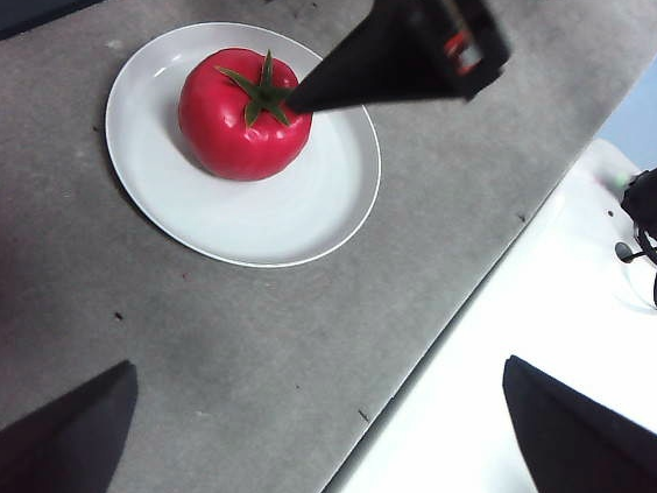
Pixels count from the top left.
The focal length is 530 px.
which of the surface at [615, 284] and the surface at [203, 252] does the camera see from farther away
surface at [615, 284]
Compute the depth of the surface at [302, 253] in camera coordinates. Answer in centimetres.
34.9
How far off is the surface at [246, 199] from whoever took this picture? Answer in centimetres.
35.2
What is the Euclidean distance between the surface at [5, 325] and the surface at [615, 284]? Answer in centimetres.
44.8
hey which is further back, the surface at [612, 263] or the surface at [5, 325]
surface at [612, 263]
